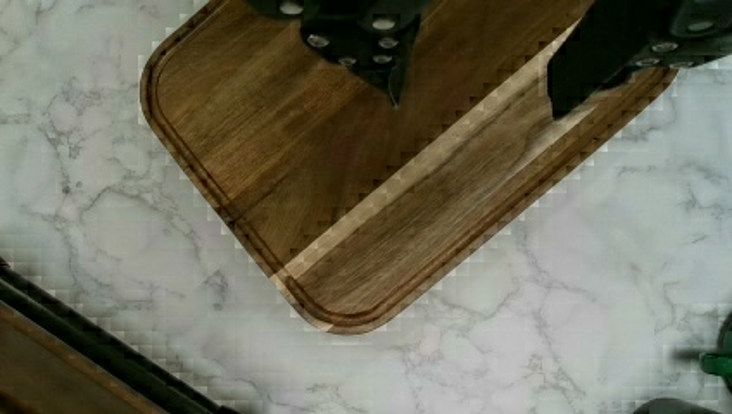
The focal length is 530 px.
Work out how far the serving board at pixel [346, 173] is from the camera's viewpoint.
0.445 meters.
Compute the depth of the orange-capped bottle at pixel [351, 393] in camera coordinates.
I can't answer that: there isn't an orange-capped bottle in the photo.
